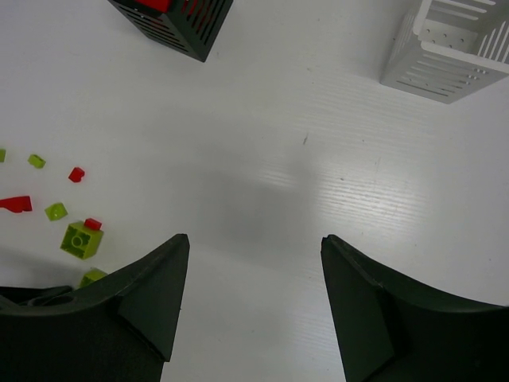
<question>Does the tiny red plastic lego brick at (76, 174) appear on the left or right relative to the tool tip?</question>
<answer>left</answer>
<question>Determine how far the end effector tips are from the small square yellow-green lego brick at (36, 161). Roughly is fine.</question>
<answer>35 centimetres</answer>
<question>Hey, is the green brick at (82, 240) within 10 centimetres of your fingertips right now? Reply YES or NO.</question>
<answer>NO</answer>
